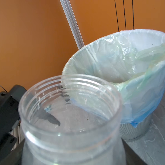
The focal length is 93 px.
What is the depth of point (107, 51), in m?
0.366
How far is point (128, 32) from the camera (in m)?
0.292
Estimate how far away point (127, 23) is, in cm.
41.4
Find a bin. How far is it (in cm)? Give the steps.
Pixel: (129, 47)
Opposite edges: (100, 38), (160, 101)
Size in the image = √((160 - 100)² + (101 - 38)²) = 87 px
Real size ≈ 25.8 cm
Distance = focal length · real size / size in the image = 93 · 25.8 / 87 = 27.6 cm
